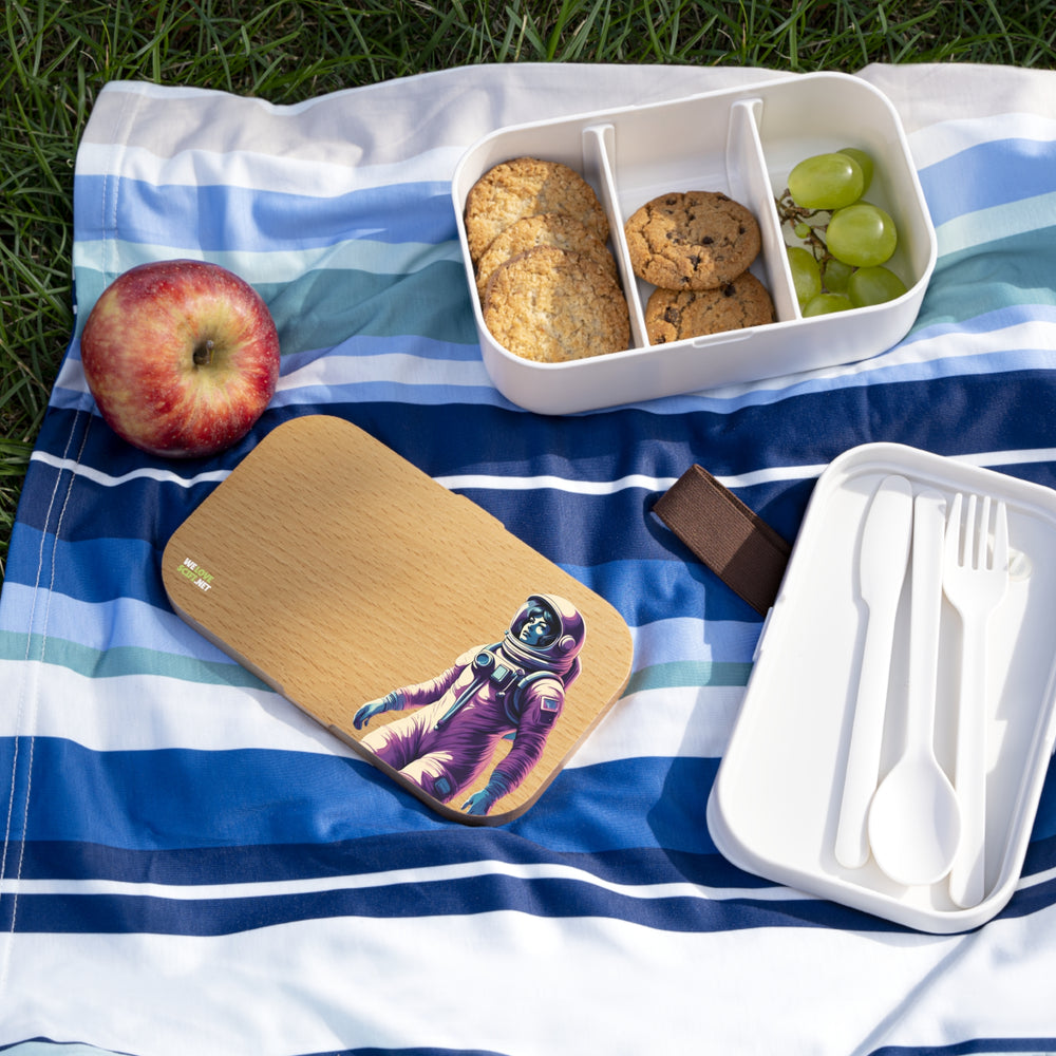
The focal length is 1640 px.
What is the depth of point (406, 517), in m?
0.638
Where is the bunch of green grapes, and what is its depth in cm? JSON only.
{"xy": [838, 233], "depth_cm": 63.1}
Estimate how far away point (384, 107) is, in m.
0.693
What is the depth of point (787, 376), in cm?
65.3
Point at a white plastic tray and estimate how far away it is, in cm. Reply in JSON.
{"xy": [747, 174], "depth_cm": 65.5}
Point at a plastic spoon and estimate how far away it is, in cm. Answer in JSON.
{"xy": [917, 770], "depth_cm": 58.5}
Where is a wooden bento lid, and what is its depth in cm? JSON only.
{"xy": [399, 618], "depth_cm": 62.6}
